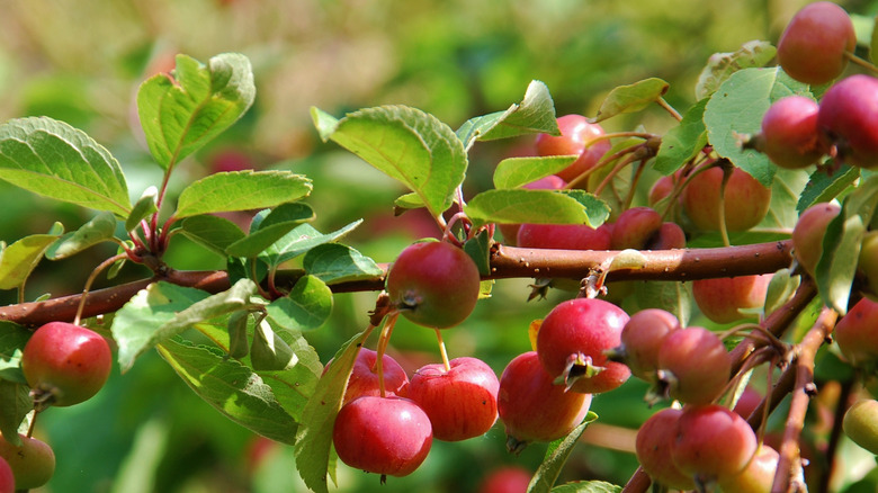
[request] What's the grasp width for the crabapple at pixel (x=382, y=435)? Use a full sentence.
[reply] To grasp the crabapple at pixel (x=382, y=435), the gripper must open about 0.025 m.
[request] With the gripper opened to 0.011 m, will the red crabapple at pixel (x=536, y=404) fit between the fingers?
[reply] no
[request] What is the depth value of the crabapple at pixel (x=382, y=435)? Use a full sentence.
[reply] The camera depth at the crabapple at pixel (x=382, y=435) is 0.340 m.
